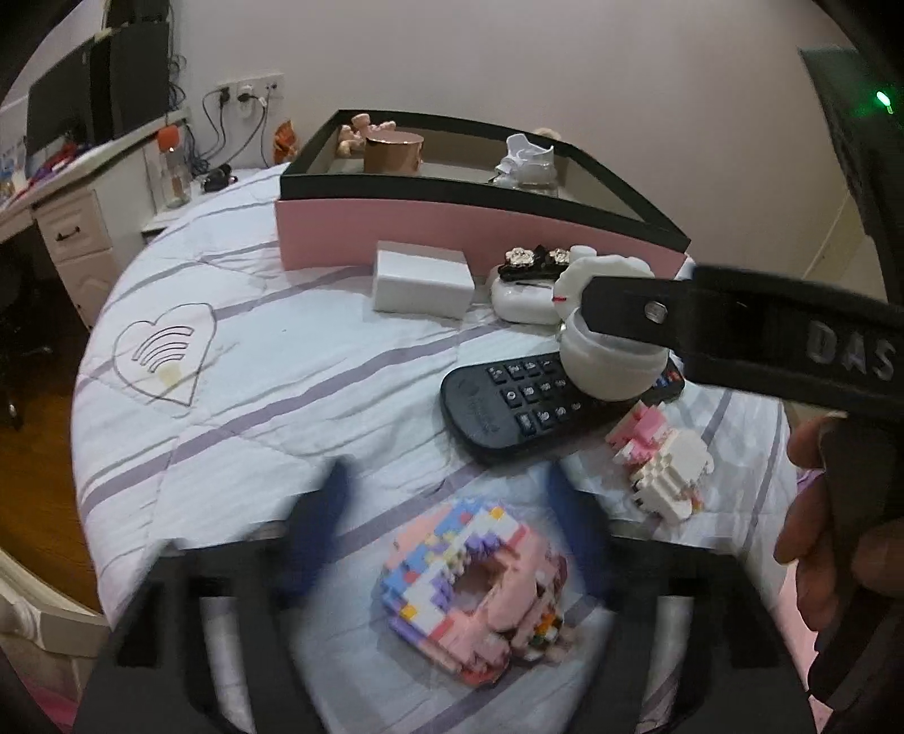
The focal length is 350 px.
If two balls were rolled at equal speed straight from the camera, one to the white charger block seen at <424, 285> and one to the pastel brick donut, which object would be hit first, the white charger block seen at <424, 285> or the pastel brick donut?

the pastel brick donut

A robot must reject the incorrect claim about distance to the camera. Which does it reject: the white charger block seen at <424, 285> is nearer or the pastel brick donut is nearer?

the white charger block is nearer

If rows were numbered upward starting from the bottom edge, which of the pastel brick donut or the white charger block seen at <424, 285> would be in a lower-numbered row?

the pastel brick donut

